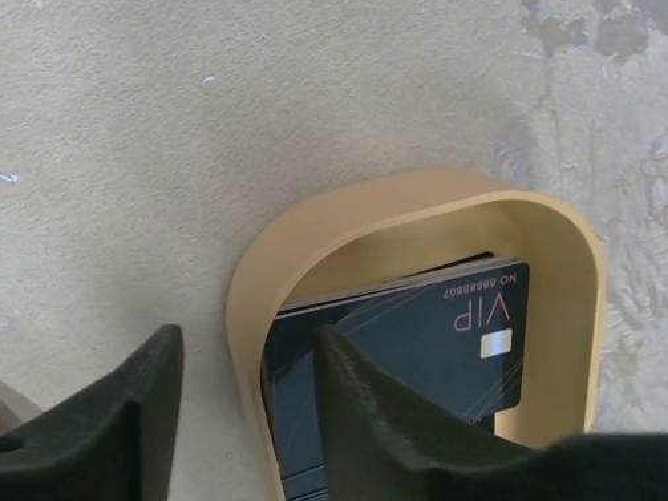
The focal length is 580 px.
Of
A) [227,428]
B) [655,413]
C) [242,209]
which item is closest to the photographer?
[242,209]

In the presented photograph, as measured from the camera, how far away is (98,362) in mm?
167

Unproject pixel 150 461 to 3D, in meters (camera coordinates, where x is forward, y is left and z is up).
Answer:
(0.095, 0.032, -0.037)

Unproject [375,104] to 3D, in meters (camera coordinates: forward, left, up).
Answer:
(0.173, -0.011, 0.042)

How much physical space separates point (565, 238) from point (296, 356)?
0.263ft

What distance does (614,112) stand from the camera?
20.5cm

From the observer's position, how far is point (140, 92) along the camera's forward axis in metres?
0.147

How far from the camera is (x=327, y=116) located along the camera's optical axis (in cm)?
16.9

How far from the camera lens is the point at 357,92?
17.0cm

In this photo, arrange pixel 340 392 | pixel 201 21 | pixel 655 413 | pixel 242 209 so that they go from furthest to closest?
pixel 655 413
pixel 242 209
pixel 201 21
pixel 340 392

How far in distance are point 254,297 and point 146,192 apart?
4.3 centimetres

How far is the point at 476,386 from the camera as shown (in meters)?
0.194

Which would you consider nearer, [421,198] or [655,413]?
[421,198]

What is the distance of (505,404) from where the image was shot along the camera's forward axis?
0.202 metres

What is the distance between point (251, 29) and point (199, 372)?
10.4 cm

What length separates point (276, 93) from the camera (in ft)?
0.528

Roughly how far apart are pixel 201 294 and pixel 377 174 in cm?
6.5

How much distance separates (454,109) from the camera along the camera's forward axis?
7.20 inches

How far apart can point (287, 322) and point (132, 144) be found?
63mm

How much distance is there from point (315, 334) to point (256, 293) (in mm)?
20

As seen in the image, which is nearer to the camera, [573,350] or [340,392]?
[340,392]

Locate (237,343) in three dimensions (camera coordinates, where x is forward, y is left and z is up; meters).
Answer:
(0.154, 0.027, -0.025)

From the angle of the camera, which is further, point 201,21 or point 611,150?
point 611,150
